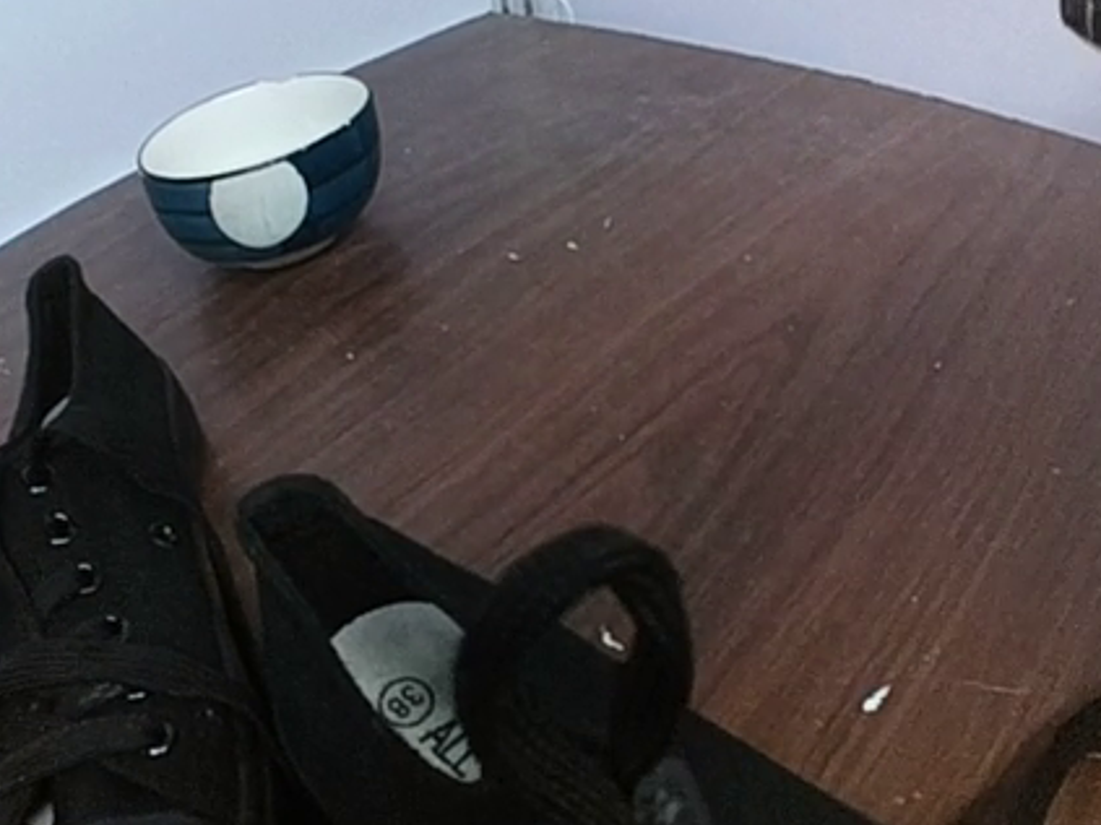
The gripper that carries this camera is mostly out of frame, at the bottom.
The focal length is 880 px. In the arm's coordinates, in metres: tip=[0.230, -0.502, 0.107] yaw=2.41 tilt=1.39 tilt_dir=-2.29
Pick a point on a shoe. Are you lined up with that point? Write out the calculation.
Shoe: pixel (102, 730)
Spot straight below the gripper: (627, 798)
Gap right in the image ≈ -0.110 m
Gap up in the image ≈ 0.028 m
Image right, in the arm's axes = (cos(yaw), sin(yaw)) = (cos(2.41), sin(2.41)) = (-0.744, 0.668)
Image up, in the arm's axes = (-sin(yaw), cos(yaw)) = (-0.668, -0.744)
Move = gap right · image right + gap up · image up = -0.110 · (-0.744, 0.668) + 0.028 · (-0.668, -0.744) = (0.063, -0.094) m
Goal = tip + move = (0.230, -0.502) + (0.063, -0.094) = (0.293, -0.596) m
Distance to move = √(0.063² + (-0.094)²) = 0.113 m
Lined up (within 0.02 m)? 0.113 ≥ 0.02, so no
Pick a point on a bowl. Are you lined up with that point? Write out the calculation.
Bowl: pixel (264, 170)
Spot straight below the gripper: (627, 798)
Gap right in the image ≈ -0.146 m
Gap up in the image ≈ 0.259 m
Image right, in the arm's axes = (cos(yaw), sin(yaw)) = (cos(2.41), sin(2.41)) = (-0.744, 0.668)
Image up, in the arm's axes = (-sin(yaw), cos(yaw)) = (-0.668, -0.744)
Move = gap right · image right + gap up · image up = -0.146 · (-0.744, 0.668) + 0.259 · (-0.668, -0.744) = (-0.064, -0.290) m
Goal = tip + move = (0.230, -0.502) + (-0.064, -0.290) = (0.166, -0.792) m
Distance to move = √((-0.064)² + (-0.290)²) = 0.297 m
Lined up (within 0.02 m)? 0.297 ≥ 0.02, so no
